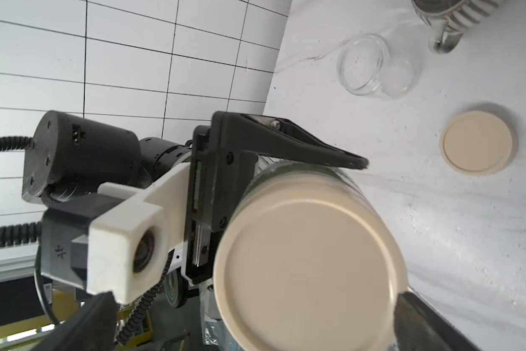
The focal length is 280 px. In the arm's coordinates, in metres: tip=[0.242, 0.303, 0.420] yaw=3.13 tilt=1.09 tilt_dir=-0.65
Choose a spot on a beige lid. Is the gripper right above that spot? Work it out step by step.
Beige lid: pixel (308, 285)
Where the gripper would land: (331, 286)
Gap right in the picture ≈ -0.007 m
Gap up in the picture ≈ 0.000 m
Picture right, in the arm's axes = (cos(yaw), sin(yaw)) = (cos(3.13), sin(3.13)) = (-1.000, 0.012)
Picture up, in the arm's axes = (-sin(yaw), cos(yaw)) = (-0.012, -1.000)
Move = gap right × picture right + gap up × picture up = -0.007 × (-1.000, 0.012) + 0.000 × (-0.012, -1.000) = (0.007, 0.000) m
New position = tip + move = (0.242, 0.303) + (0.007, 0.000) = (0.249, 0.303) m
Distance to move = √(0.007² + 0.000²) = 0.007 m
Lined up (within 0.02 m)? 0.007 < 0.02, so yes
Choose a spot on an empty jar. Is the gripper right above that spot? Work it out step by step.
Empty jar: pixel (369, 70)
Where the gripper would land: (331, 286)
Gap right in the picture ≈ -0.162 m (as if seen from straight overhead; perspective puts the point's pixel right of the landing spot)
Gap up in the picture ≈ 0.186 m
Picture right, in the arm's axes = (cos(yaw), sin(yaw)) = (cos(3.13), sin(3.13)) = (-1.000, 0.012)
Picture up, in the arm's axes = (-sin(yaw), cos(yaw)) = (-0.012, -1.000)
Move = gap right × picture right + gap up × picture up = -0.162 × (-1.000, 0.012) + 0.186 × (-0.012, -1.000) = (0.160, -0.188) m
New position = tip + move = (0.242, 0.303) + (0.160, -0.188) = (0.402, 0.115) m
Distance to move = √(0.160² + (-0.188)²) = 0.247 m
Lined up (within 0.02 m)? 0.247 ≥ 0.02, so no
